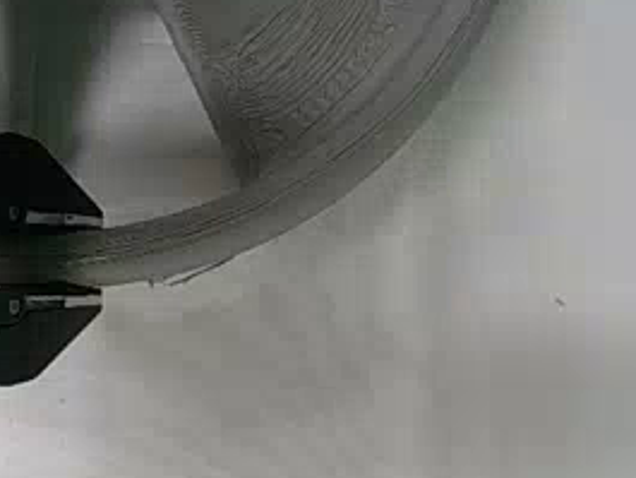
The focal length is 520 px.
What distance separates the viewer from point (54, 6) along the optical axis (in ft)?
0.593

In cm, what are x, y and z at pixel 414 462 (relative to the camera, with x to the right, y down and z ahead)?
(3.6, 8.4, 19.2)

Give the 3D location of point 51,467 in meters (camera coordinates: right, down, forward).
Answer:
(-0.101, 0.087, 0.191)

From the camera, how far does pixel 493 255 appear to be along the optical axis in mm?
197

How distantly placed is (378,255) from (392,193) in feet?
0.081

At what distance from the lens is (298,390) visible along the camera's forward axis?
193 millimetres

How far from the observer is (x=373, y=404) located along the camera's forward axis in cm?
19.3

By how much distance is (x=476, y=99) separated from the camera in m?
0.202

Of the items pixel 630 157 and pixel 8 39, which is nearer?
pixel 8 39

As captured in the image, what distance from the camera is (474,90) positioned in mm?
202

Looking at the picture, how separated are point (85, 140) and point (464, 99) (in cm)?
14.0

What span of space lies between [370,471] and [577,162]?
0.463 feet

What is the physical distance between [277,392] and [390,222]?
0.254ft

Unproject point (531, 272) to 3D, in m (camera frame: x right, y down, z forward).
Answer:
(0.081, 0.013, 0.197)

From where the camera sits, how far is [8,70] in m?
0.176

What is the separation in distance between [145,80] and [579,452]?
0.209 m

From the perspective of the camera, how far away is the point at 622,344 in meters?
0.195

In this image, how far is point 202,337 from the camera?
19.4 centimetres

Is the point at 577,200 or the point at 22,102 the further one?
the point at 577,200

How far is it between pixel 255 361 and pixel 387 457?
0.061m

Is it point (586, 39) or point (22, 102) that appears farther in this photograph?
point (586, 39)
